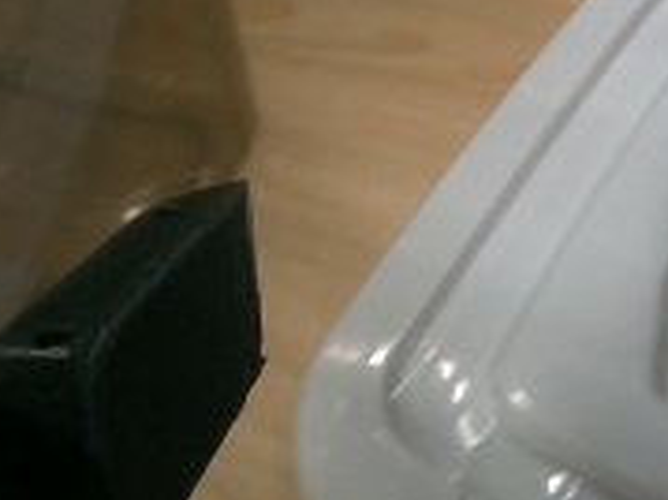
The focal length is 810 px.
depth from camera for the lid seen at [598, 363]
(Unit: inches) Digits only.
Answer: 7.0
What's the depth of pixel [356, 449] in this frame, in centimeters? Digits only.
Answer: 17.0
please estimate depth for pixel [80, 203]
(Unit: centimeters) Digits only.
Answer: 23.5
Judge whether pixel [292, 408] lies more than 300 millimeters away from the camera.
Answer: no
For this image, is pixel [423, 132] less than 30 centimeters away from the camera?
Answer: yes
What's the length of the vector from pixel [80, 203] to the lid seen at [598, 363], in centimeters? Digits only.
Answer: 14.4
